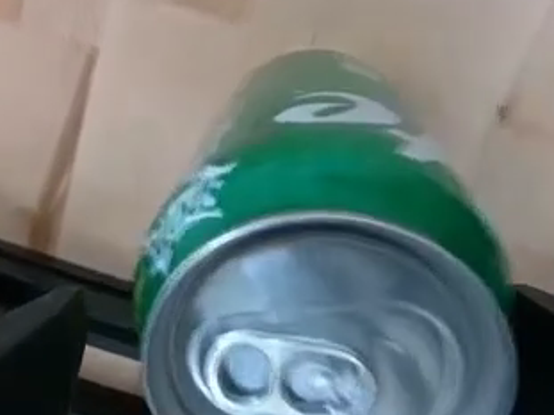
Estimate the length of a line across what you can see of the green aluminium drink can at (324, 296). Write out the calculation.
Real size: about 5.7 cm
Edges: (152, 410), (469, 202)
Size in pixels = sqrt((469 - 152)^2 + (410 - 202)^2) = 379 px
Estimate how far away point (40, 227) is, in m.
0.218
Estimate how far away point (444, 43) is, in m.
0.184
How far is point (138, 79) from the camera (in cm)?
19.4
